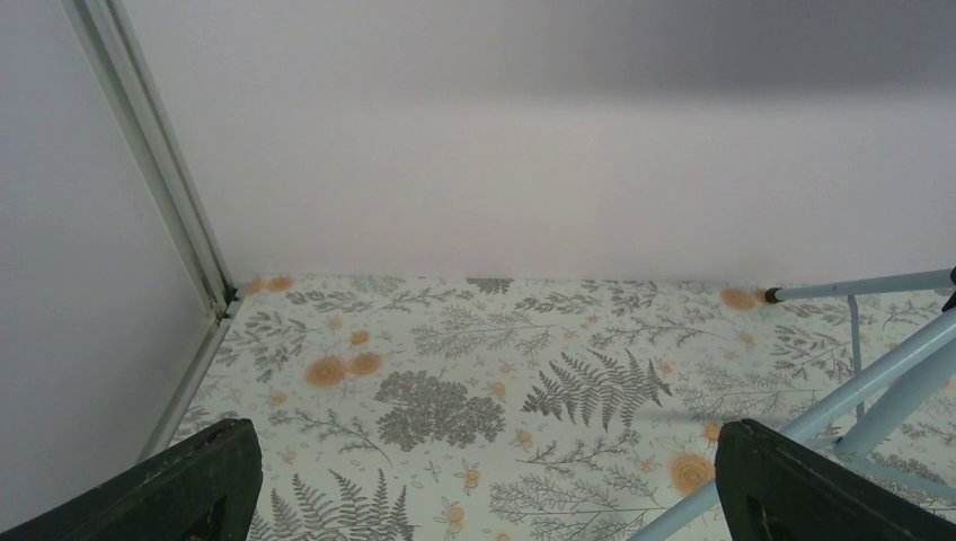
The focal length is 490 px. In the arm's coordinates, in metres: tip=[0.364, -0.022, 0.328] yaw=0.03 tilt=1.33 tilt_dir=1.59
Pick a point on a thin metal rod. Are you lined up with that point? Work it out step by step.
Thin metal rod: pixel (921, 281)
Going straight down, the gripper lands: below the image
Gap right in the image ≈ 0.327 m
Gap up in the image ≈ 0.223 m
Image right, in the arm's axes = (cos(yaw), sin(yaw)) = (cos(0.03), sin(0.03)) = (1.000, 0.030)
Image up, in the arm's axes = (-sin(yaw), cos(yaw)) = (-0.030, 1.000)
Move = gap right × image right + gap up × image up = 0.327 × (1.000, 0.030) + 0.223 × (-0.030, 1.000) = (0.320, 0.233) m
Target = tip + move = (0.364, -0.022) + (0.320, 0.233) = (0.684, 0.211) m
Length of the move = √(0.320² + 0.233²) = 0.396 m
Lined up (within 0.02 m)? 0.396 ≥ 0.02, so no
